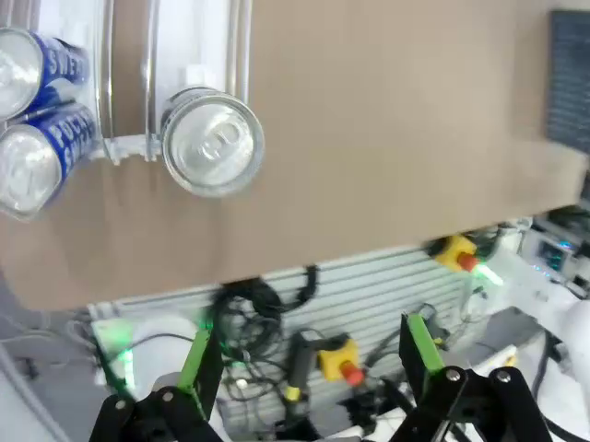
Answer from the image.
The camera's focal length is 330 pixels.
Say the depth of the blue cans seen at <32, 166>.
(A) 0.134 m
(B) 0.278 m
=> A
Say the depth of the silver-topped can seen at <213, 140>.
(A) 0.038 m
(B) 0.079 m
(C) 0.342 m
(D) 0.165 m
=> D
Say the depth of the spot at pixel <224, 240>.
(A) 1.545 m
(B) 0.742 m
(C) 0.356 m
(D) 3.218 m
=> C
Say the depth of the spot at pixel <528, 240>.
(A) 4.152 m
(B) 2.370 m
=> B
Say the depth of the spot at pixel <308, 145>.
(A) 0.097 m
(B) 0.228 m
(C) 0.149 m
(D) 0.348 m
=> D
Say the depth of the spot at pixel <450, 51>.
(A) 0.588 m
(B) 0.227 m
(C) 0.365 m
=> C
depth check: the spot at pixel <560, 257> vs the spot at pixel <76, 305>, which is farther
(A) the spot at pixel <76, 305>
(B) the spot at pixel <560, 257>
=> B
